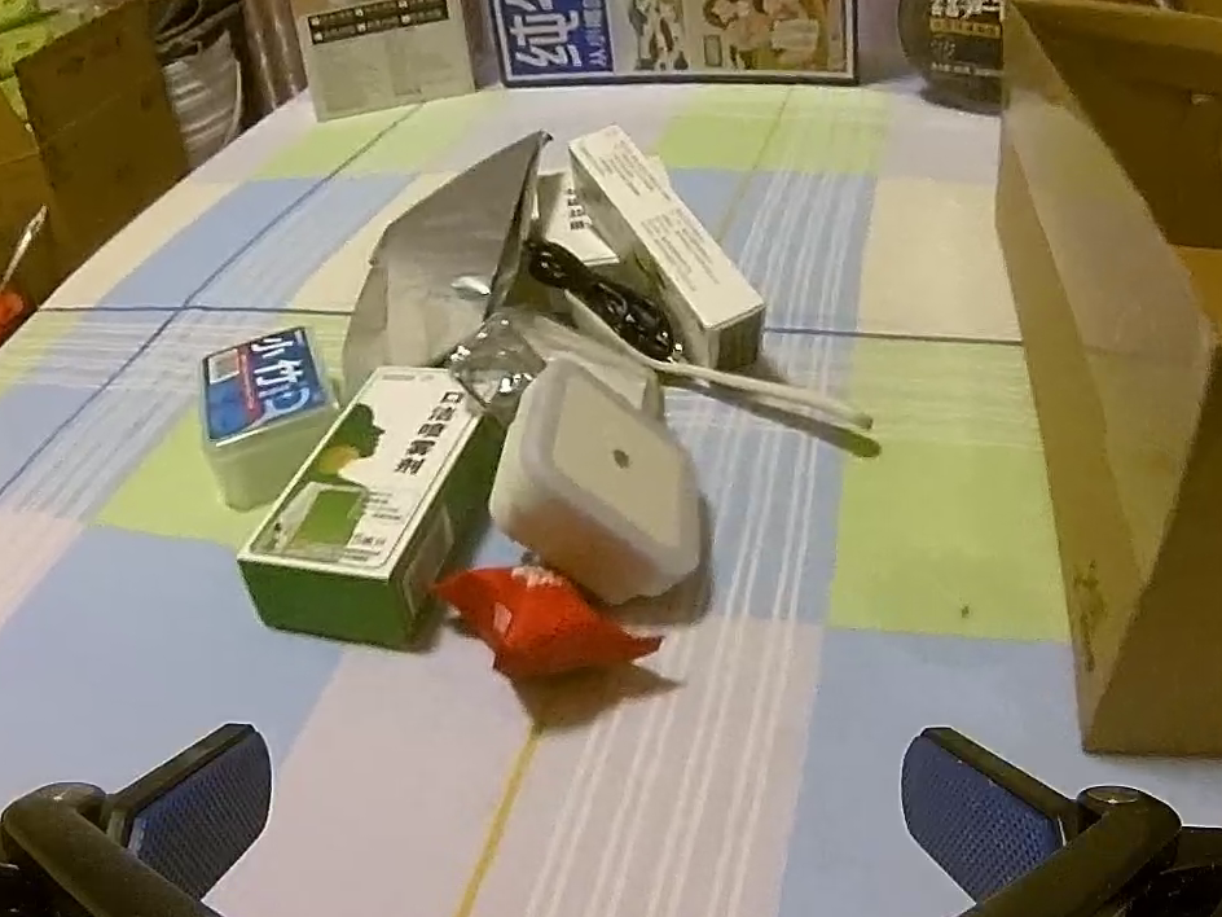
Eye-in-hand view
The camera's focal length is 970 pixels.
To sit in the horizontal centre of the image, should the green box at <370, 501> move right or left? right
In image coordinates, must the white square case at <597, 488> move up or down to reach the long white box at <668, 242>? up
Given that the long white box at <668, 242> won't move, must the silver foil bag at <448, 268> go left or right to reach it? right
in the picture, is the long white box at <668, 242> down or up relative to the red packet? up
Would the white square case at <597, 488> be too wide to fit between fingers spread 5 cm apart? yes
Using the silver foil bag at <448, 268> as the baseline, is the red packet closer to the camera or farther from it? closer
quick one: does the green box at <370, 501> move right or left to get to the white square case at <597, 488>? right
